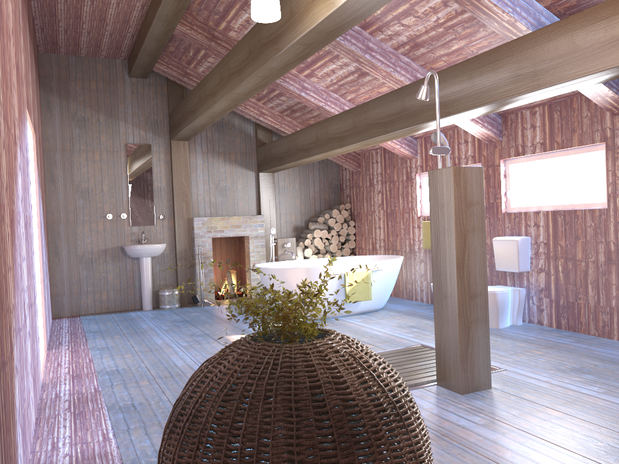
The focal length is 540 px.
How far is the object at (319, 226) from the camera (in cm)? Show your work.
Edge pixels: (308, 225), (327, 226)
Actual size ~ 31.2 cm
Size in pixels = sqrt((327 - 308)**2 + (226 - 225)**2) = 19 px
Depth = focal length * actual size / size in pixels = 540 * 31.2 / 19 = 886.7 cm
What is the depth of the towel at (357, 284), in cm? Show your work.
Edge pixels: (357, 270), (357, 301)
Actual size ~ 36.3 cm
Size in pixels = 301 - 270 = 31 px
Depth = focal length * actual size / size in pixels = 540 * 36.3 / 31 = 632.3 cm
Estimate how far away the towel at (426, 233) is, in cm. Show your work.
Edge pixels: (425, 220), (427, 249)
Actual size ~ 36.1 cm
Size in pixels = sqrt((427 - 425)**2 + (249 - 220)**2) = 29 px
Depth = focal length * actual size / size in pixels = 540 * 36.1 / 29 = 672.2 cm
